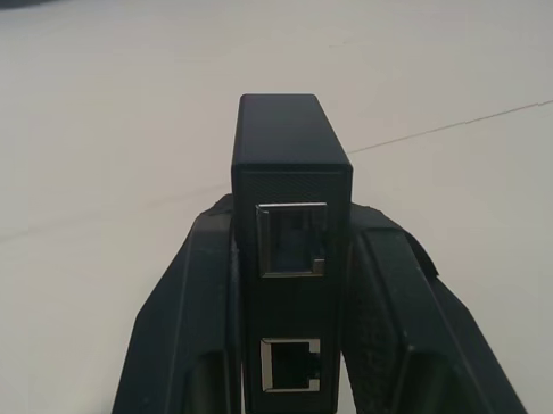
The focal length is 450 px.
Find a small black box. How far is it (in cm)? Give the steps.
Pixel: (290, 166)
Endpoints: (239, 255), (347, 255)
Span in pixels = 347 − 239 = 108 px
Real span ≈ 1.8 cm
Distance = focal length × real span ÷ span in pixels = 450 × 1.8 ÷ 108 = 7.5 cm
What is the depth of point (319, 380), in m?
0.080
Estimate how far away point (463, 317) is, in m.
0.061
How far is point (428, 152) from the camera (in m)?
0.246
